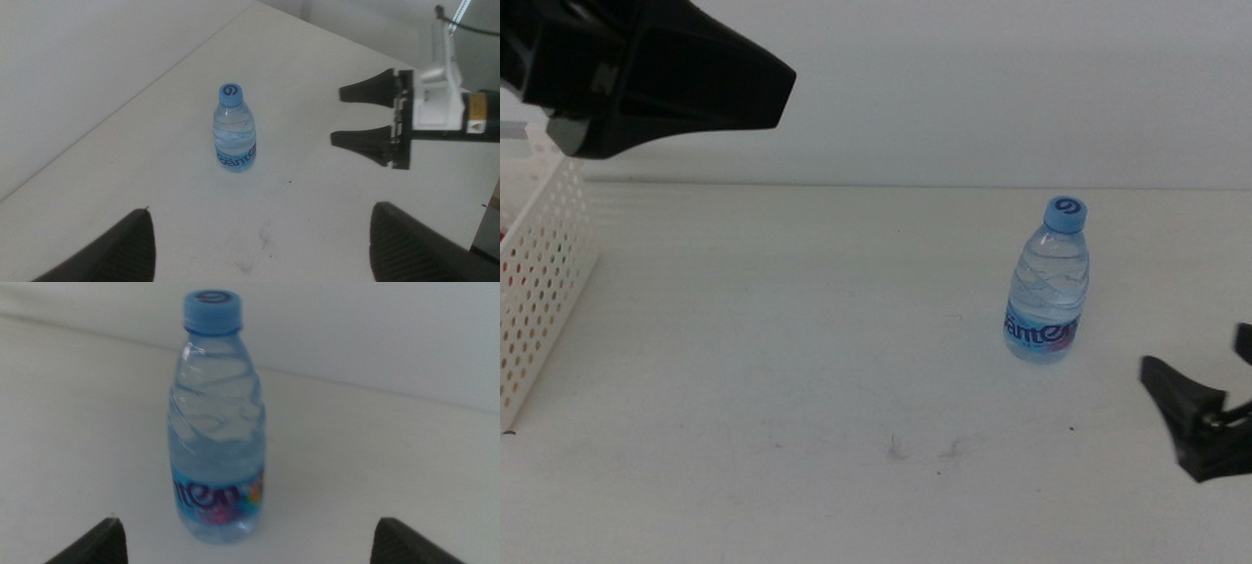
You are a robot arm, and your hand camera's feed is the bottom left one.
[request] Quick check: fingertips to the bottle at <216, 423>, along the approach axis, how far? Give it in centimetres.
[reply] 12.6 cm
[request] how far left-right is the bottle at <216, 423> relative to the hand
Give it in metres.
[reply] Left 0.013 m
